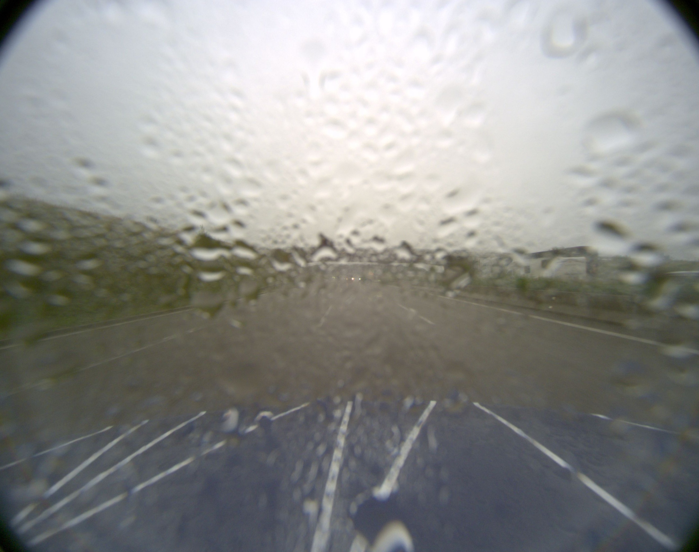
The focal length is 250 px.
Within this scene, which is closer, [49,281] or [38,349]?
[38,349]

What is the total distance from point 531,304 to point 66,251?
84.3 feet

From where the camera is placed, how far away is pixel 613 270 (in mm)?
15531

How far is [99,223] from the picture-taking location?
21.9m

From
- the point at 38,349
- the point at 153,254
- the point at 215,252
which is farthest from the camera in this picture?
the point at 215,252

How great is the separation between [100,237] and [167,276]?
5728 millimetres

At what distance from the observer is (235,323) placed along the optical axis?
935 cm

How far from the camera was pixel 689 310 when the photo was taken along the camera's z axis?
231 inches

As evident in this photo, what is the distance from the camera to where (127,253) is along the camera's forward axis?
65.1 ft

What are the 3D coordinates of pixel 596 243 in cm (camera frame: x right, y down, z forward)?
(1909, -272, 1905)

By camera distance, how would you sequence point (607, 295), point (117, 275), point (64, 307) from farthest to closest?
point (117, 275) → point (64, 307) → point (607, 295)

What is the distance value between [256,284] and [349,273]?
39.6 metres

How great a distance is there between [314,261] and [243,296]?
5736 centimetres

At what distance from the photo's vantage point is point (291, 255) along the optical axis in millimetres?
70412

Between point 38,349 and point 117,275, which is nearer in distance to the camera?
point 38,349

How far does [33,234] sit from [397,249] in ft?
200

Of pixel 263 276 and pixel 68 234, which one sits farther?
pixel 263 276

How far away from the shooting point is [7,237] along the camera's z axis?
1331cm

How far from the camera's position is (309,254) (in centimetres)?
6997

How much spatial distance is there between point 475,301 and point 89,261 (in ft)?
78.7

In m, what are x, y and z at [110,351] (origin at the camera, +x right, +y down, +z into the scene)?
(-5.97, 1.80, 6.11)

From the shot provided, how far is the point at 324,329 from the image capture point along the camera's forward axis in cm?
775

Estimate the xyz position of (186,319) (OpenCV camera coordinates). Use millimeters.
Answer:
(-7246, 1777, 10808)
